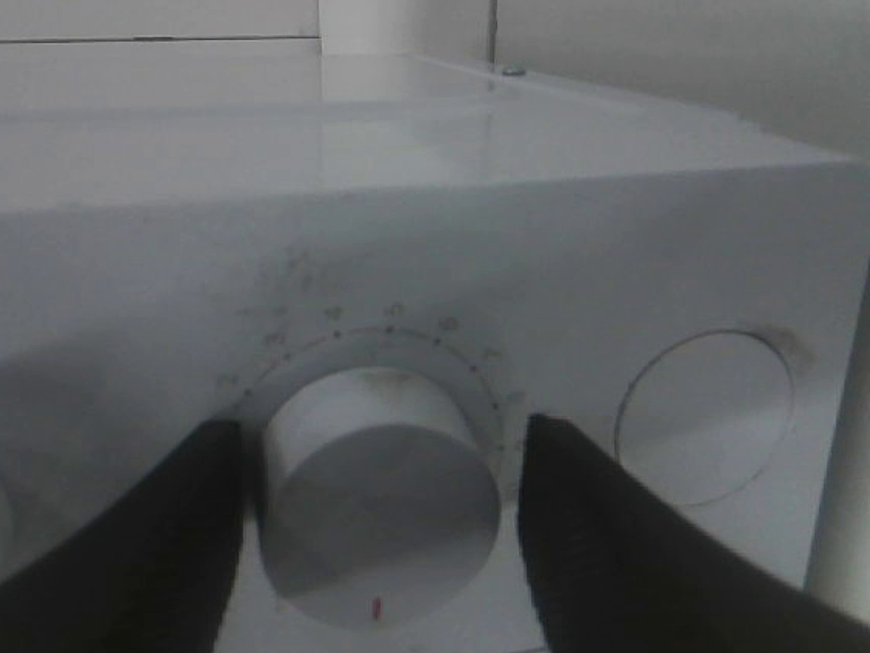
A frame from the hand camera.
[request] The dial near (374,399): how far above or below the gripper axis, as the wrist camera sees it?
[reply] Seen from the wrist camera, the dial sits off the gripper axis vertically, at 0.6 inches up.
